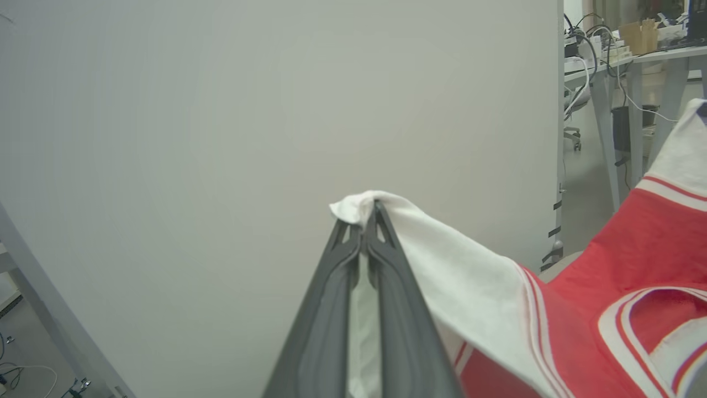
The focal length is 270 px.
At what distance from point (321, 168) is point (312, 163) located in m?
0.02

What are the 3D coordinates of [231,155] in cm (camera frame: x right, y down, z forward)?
(-21.1, -6.2, 46.8)

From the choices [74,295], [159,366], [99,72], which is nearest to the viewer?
[99,72]

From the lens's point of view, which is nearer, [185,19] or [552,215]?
[185,19]

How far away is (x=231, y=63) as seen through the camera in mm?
435

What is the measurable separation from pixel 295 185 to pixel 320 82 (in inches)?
7.67

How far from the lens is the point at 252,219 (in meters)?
0.51

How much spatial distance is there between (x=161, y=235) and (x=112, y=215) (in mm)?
79

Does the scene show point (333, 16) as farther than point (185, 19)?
Yes

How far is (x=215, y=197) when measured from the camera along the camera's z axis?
47.5 cm

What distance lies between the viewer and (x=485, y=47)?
1.900 feet

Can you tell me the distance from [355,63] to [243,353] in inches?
25.07

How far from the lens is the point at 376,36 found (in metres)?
0.50

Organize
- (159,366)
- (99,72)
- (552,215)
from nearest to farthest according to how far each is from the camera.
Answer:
(99,72) < (159,366) < (552,215)

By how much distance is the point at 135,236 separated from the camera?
44.8 cm

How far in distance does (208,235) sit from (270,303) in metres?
0.19

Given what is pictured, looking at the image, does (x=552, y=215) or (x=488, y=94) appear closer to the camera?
(x=488, y=94)

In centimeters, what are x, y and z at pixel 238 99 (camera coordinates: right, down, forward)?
(-19.2, -15.2, 45.1)

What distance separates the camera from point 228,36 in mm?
425

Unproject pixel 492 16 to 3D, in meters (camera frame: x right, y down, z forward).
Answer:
(0.299, -0.372, 0.565)

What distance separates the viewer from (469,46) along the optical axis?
22.23 inches

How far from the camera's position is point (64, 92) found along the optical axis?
37.1cm

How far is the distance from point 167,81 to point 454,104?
54.0 centimetres
